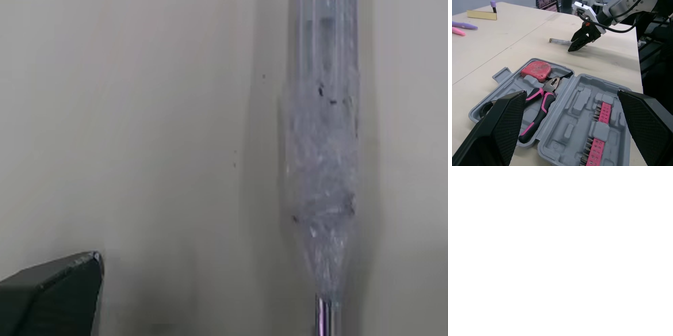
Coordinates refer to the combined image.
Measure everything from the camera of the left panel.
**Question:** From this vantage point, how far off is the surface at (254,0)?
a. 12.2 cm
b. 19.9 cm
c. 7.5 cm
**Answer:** a

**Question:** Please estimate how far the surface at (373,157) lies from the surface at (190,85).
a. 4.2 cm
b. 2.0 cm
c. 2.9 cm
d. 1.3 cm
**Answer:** a

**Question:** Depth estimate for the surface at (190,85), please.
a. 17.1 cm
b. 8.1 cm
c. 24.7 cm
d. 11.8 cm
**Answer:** d

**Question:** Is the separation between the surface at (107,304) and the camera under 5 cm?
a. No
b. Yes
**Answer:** a

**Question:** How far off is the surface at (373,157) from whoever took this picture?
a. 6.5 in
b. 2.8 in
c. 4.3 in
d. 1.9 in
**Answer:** c

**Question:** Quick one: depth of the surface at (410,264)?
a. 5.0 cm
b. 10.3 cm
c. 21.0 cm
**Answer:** b

